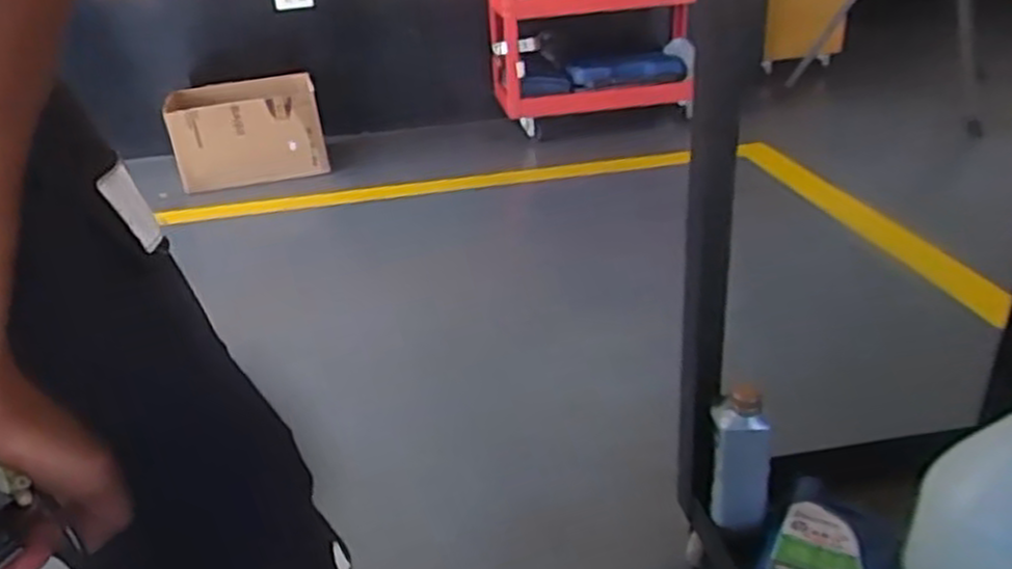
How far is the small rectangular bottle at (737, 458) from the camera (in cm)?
93.1
